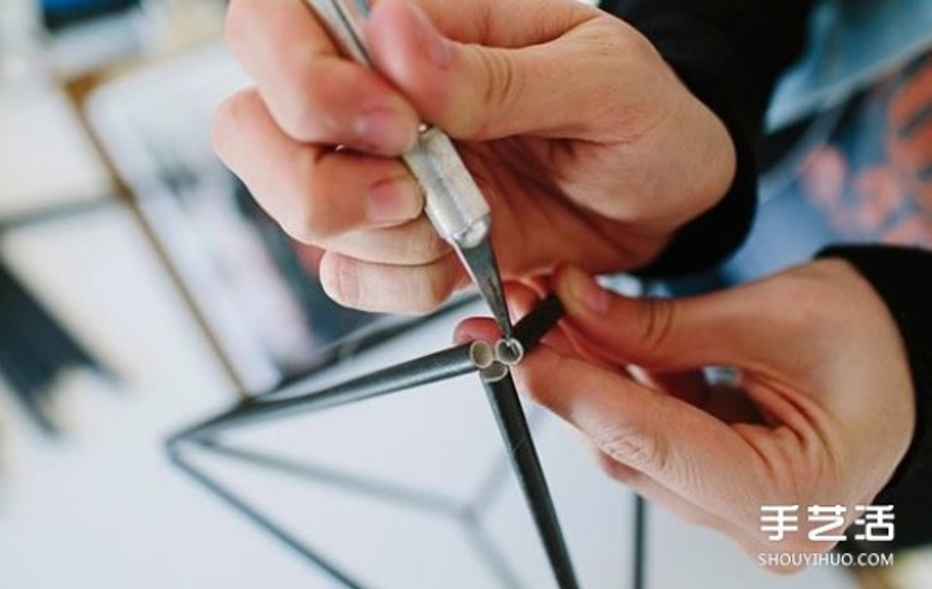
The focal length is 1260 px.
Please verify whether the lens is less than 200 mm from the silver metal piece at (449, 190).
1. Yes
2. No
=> 2. No
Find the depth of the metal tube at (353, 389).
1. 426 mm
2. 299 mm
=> 1. 426 mm
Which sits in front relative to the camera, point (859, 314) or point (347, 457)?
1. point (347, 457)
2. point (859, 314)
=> 2. point (859, 314)
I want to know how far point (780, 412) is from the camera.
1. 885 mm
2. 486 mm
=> 2. 486 mm
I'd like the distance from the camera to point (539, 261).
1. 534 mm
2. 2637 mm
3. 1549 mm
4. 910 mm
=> 1. 534 mm
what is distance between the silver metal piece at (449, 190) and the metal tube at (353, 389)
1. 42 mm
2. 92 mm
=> 2. 92 mm
